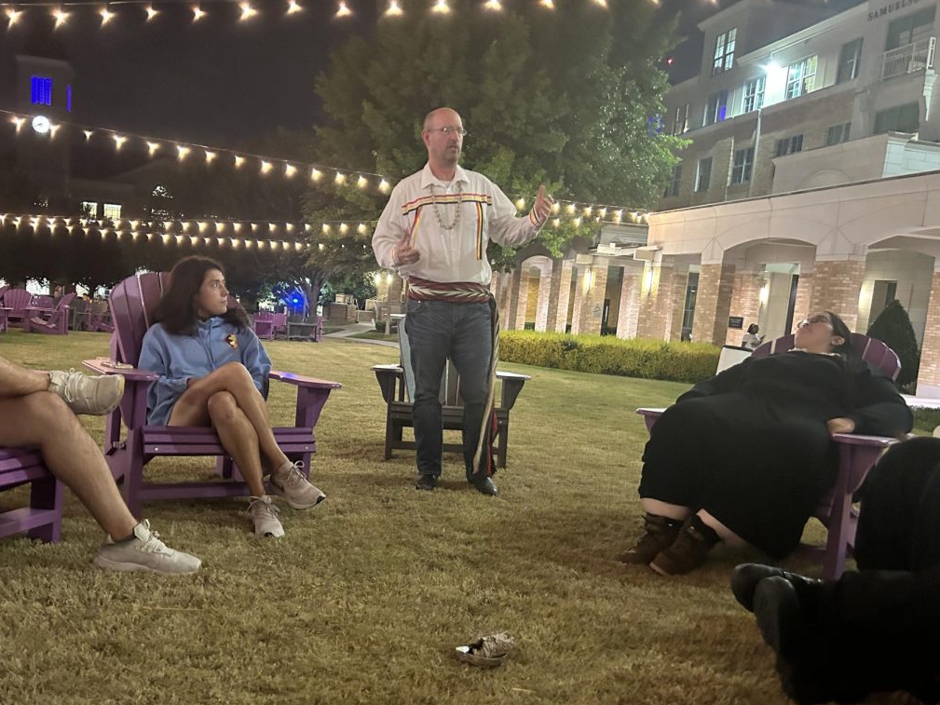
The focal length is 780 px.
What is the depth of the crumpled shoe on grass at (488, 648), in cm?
218.9
